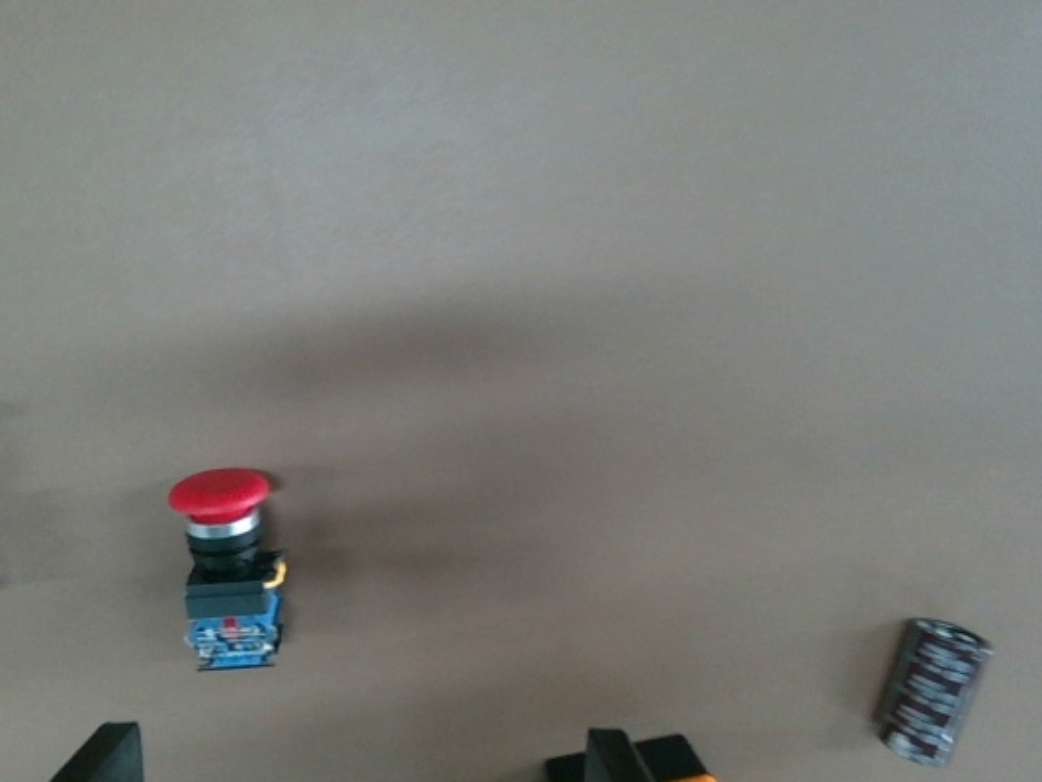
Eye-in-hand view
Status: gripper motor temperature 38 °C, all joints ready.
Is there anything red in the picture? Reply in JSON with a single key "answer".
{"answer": "yes"}

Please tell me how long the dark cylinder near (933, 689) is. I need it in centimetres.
6.6

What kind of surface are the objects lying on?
A plain greyish-beige surface

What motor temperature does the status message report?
38 °C

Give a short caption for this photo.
Push button and capacitor on a plain surface

